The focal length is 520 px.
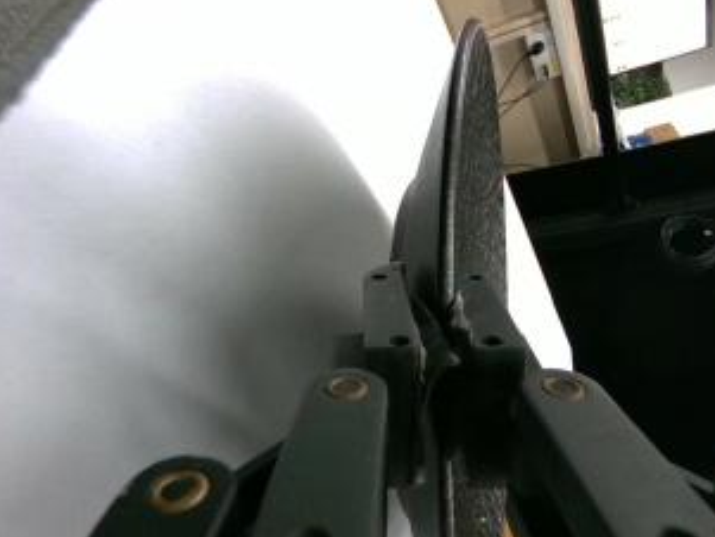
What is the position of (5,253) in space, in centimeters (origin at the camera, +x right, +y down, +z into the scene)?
(-6.9, -0.3, 10.4)

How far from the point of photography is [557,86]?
5.500ft

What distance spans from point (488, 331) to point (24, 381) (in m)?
0.089

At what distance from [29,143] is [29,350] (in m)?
0.043

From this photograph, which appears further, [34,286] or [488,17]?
[488,17]

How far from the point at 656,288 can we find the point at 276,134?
4.957 feet

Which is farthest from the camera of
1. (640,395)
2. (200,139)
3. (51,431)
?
(640,395)

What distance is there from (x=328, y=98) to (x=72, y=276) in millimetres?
154

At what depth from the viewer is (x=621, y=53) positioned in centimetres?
170.5

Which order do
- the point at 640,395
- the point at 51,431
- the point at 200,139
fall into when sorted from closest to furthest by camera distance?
the point at 51,431, the point at 200,139, the point at 640,395

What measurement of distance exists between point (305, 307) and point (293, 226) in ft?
0.098

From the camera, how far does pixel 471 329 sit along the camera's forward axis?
0.281 feet

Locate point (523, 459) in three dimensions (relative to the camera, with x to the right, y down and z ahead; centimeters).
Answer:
(2.4, 2.8, 7.4)

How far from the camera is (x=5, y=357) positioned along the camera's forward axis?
0.331 feet

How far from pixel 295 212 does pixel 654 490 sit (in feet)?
0.526

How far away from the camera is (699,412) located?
126.6 cm

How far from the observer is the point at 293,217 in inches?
7.57

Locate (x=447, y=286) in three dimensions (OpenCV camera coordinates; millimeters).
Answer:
(18, 4, 101)

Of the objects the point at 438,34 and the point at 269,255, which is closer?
the point at 269,255

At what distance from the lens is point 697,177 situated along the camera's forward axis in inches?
54.38

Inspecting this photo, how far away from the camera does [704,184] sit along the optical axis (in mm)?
1384

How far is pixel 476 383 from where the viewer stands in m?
0.079

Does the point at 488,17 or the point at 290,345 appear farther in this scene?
the point at 488,17
